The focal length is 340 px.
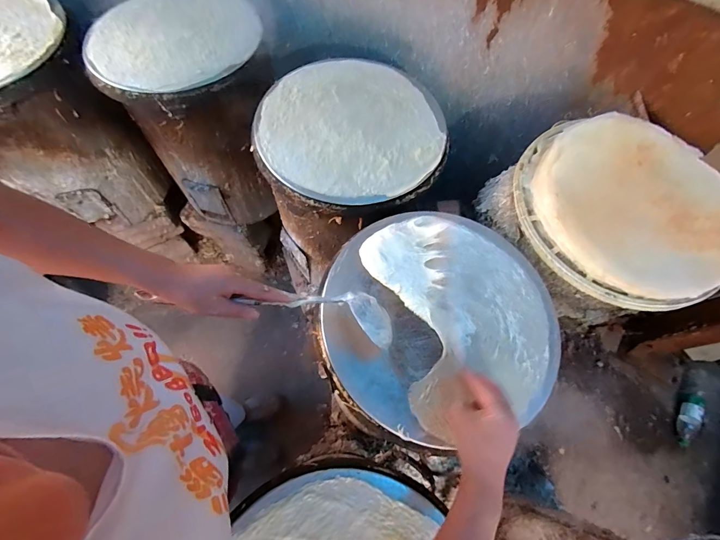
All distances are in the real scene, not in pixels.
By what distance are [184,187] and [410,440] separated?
3.081ft

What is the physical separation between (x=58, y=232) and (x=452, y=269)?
1.663 feet

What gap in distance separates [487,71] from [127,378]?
1074mm

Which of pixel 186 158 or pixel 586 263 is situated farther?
pixel 186 158

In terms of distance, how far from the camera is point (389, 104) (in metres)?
0.716

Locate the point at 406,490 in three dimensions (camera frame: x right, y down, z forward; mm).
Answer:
(63, 303, 473)

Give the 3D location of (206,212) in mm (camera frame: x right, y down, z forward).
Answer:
(-501, -188, 1125)

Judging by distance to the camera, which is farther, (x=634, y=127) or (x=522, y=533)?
(x=522, y=533)

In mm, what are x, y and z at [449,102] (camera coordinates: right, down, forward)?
(277, -519, 1064)

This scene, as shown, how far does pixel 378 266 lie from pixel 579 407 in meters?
1.249

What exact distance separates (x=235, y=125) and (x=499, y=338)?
2.439 ft

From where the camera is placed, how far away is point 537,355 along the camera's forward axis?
1.745ft

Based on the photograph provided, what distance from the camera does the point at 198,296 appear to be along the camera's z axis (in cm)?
40.6

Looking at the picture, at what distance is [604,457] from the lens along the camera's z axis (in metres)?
1.249

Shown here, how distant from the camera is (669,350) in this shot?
1.361 metres

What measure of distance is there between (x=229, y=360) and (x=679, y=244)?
53.46 inches

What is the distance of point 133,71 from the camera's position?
745mm

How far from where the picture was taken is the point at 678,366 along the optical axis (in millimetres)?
1411

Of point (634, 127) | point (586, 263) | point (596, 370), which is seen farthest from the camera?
point (596, 370)

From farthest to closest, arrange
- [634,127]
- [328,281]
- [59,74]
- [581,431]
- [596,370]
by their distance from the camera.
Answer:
[596,370] → [581,431] → [59,74] → [634,127] → [328,281]

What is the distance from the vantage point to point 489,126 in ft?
3.483

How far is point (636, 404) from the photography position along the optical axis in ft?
4.528
